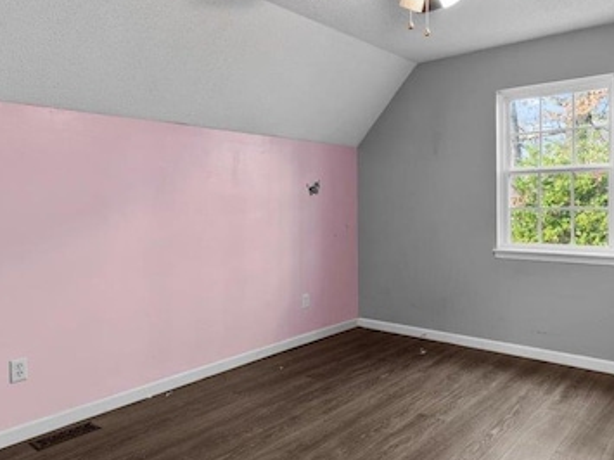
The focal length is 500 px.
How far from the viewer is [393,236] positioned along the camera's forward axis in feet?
15.3

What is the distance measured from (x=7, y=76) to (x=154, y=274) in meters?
1.44

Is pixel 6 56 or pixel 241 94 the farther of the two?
pixel 241 94

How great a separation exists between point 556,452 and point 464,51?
3.06 metres

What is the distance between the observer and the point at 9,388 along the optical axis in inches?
120

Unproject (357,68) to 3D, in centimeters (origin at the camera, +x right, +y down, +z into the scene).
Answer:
(44, -136, 408)

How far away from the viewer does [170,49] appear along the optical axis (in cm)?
317

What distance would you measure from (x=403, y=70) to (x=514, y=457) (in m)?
3.26

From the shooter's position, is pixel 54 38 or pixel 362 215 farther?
pixel 362 215

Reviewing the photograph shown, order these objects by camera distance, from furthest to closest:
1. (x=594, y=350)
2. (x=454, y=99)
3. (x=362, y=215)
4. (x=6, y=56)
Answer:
(x=362, y=215)
(x=454, y=99)
(x=594, y=350)
(x=6, y=56)

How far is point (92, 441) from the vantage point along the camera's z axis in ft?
9.81

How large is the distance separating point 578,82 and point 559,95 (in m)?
0.19

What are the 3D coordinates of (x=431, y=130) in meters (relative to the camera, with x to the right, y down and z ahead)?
(1.14, -0.90, 4.30)

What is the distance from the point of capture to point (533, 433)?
258 cm

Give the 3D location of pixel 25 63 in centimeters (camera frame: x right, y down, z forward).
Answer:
(-145, -89, 288)

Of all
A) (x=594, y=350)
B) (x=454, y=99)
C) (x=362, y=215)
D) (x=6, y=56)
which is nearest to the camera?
(x=6, y=56)

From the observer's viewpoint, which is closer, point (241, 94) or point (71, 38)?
point (71, 38)

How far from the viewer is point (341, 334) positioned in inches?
189

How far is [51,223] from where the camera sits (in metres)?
3.16

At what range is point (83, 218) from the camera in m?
3.29

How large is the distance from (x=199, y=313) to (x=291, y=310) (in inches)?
34.9

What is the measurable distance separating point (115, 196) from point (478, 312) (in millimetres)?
2877

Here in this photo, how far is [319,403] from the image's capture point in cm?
323
